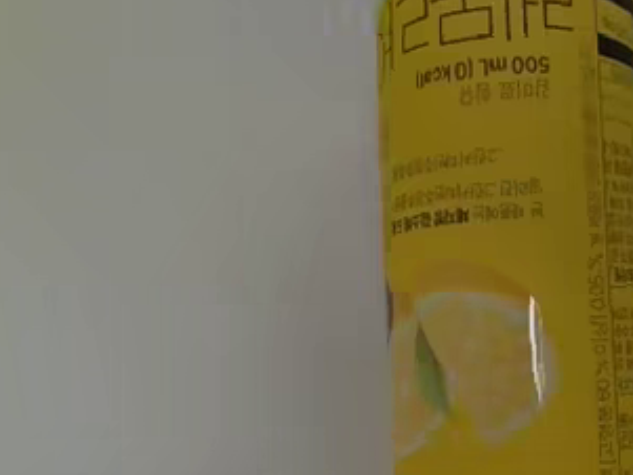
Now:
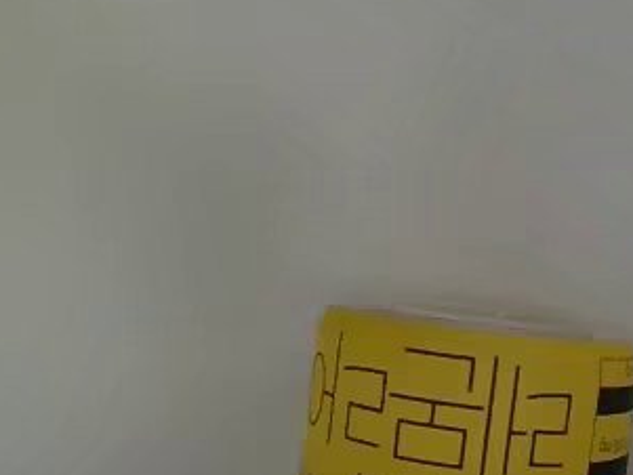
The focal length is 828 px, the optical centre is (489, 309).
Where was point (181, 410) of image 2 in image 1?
[291, 186]
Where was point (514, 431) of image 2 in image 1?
[527, 1]
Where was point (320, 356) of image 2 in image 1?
[381, 22]
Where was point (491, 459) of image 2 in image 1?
[513, 24]
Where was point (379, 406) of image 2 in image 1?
[424, 13]
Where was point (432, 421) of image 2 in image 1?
[464, 7]
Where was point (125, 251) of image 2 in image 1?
[232, 75]
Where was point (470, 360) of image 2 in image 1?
out of view
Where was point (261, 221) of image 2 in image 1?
[333, 24]
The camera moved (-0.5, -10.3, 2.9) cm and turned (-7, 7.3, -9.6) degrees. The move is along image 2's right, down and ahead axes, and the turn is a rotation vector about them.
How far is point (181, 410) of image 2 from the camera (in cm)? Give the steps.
In image 1: (291, 186)
Lens distortion: small
With the camera's turn undone = (291, 186) rotated by (7, -7.3, 9.6) degrees = (202, 30)
Shift in y = 30 − 410 = -380 px
Pixels from centre = 30 − 309 = -279 px
Depth = (focal length × move down − pixels from centre × move ahead) ÷ shift = (828 × (-10.3) − (-279) × 2.9) ÷ (-380) = (-8528.4 − (-809.1)) ÷ (-380) = -7719.3 ÷ (-380) = 20.3 cm
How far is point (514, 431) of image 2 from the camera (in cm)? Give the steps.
In image 1: (527, 1)
Lens distortion: small
With the camera's turn undone = (527, 1) rotated by (7, -7.3, 9.6) degrees = (483, -117)
Shift in y = -117 − 431 = -548 px
Pixels from centre = -117 − 309 = -426 px
Depth = (focal length × move down − pixels from centre × move ahead) ÷ shift = (828 × (-10.3) − (-426) × 2.9) ÷ (-548) = (-8528.4 − (-1235.4)) ÷ (-548) = -7293 ÷ (-548) = 13.3 cm
